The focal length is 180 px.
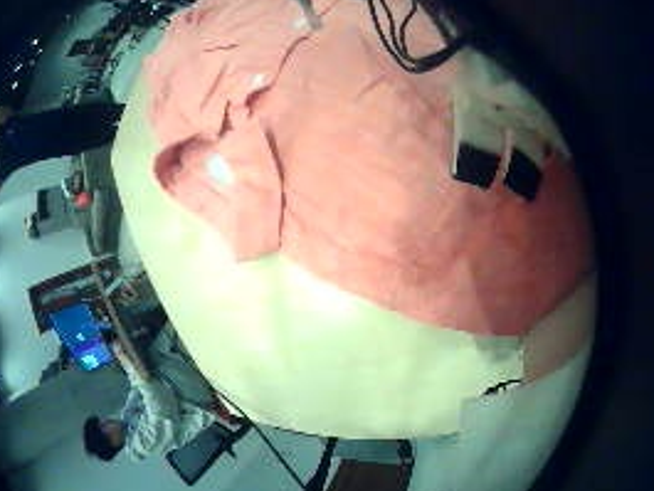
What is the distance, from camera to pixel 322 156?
0.127 m

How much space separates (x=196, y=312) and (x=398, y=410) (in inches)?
11.98

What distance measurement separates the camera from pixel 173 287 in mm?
233

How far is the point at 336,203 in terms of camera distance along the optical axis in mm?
130

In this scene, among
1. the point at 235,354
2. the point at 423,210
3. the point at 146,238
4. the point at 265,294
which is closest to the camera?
the point at 423,210

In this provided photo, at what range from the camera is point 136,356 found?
46.3 centimetres

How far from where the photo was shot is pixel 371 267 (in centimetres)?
12.8

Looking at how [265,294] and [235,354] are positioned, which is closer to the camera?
[265,294]

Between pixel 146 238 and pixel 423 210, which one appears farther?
pixel 146 238

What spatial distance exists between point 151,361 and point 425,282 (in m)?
1.200

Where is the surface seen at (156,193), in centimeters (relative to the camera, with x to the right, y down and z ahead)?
(-24.9, -9.7, 20.5)

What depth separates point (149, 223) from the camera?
22.7cm

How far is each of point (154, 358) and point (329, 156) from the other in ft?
3.885

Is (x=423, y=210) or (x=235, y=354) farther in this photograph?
(x=235, y=354)

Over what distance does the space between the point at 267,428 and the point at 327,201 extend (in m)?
2.262

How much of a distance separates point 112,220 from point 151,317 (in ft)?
8.273

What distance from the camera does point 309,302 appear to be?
158mm

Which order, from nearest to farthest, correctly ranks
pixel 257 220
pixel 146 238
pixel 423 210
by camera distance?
pixel 423 210
pixel 257 220
pixel 146 238

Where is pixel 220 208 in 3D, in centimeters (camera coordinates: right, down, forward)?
(-10.0, -4.0, 16.1)

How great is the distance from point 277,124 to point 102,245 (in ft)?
14.214

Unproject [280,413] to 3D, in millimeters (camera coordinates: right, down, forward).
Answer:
(-54, 257, 205)

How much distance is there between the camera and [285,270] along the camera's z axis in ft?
0.526

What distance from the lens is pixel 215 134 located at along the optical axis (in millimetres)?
140
